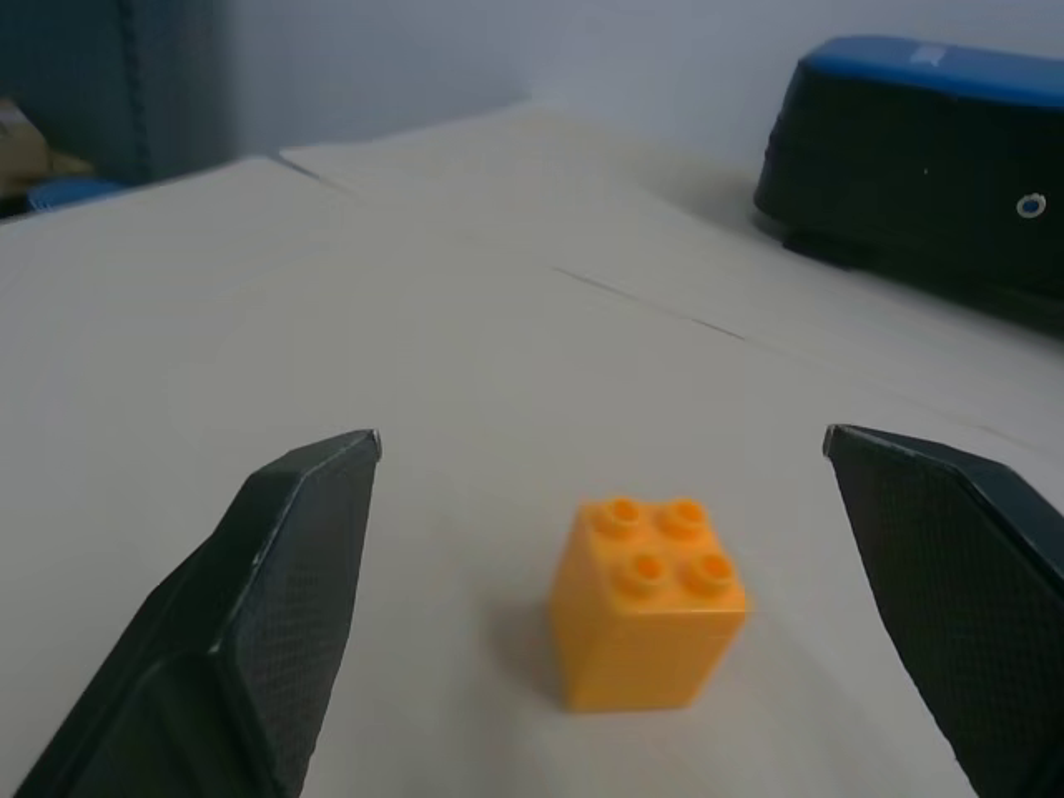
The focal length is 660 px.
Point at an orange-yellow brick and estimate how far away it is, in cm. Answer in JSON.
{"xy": [649, 597], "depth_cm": 12.4}
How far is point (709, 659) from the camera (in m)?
0.132
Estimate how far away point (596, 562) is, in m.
0.132
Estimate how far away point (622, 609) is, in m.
0.122
